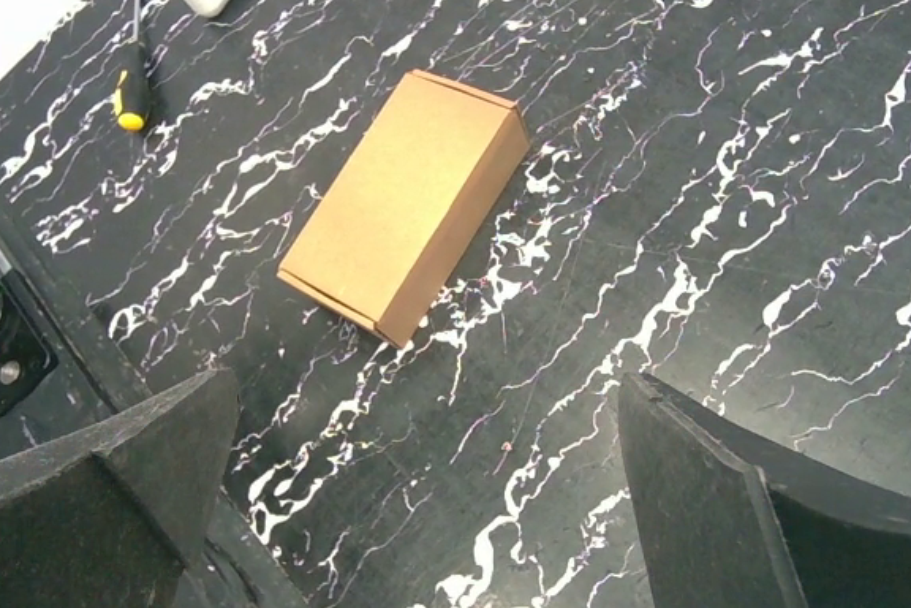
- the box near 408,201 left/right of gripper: Left.
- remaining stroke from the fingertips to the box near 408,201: 0.271 metres.
